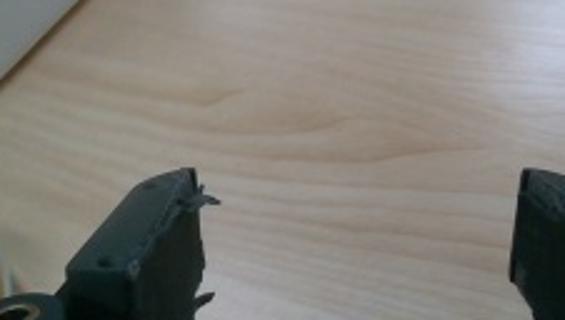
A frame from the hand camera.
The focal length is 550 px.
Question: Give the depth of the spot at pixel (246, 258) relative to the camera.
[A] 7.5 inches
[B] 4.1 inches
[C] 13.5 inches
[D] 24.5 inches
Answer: [A]

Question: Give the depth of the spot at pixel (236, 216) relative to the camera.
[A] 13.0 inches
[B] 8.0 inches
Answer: [B]

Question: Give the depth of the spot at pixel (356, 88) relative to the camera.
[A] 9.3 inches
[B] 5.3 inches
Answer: [A]

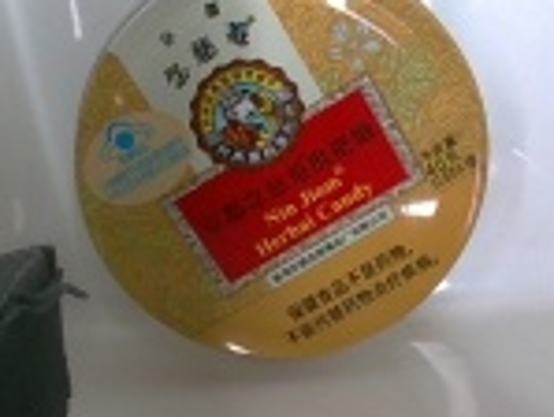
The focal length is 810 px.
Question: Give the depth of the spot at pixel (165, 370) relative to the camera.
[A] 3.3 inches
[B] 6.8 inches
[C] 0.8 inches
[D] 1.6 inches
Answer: [B]

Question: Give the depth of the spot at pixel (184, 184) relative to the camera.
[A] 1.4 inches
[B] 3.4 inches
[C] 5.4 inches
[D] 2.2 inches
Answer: [C]

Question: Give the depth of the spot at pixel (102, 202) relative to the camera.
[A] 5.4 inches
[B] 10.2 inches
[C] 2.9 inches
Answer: [A]

